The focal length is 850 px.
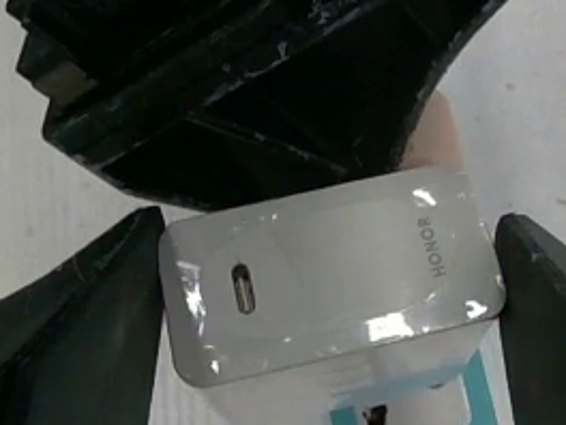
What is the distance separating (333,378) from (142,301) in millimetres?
43

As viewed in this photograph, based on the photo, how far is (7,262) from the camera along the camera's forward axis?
299 millimetres

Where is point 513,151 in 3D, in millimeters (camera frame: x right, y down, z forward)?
(81, -22, 291)

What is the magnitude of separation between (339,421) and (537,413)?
0.15m

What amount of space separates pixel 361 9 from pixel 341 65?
27mm

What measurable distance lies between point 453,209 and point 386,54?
2.8cm

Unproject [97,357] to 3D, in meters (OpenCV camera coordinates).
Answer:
(-0.023, 0.018, 0.108)

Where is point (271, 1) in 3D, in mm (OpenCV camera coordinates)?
(-2, -30, 116)

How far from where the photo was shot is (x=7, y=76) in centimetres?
30.6

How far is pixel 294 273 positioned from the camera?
13.8 centimetres

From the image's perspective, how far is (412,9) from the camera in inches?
5.01

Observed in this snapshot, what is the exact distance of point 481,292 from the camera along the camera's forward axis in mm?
134

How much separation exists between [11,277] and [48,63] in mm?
184

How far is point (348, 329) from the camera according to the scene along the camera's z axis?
0.14 meters

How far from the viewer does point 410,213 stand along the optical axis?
0.14 meters

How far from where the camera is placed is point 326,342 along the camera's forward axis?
13.7cm

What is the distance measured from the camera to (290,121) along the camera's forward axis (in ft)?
0.50
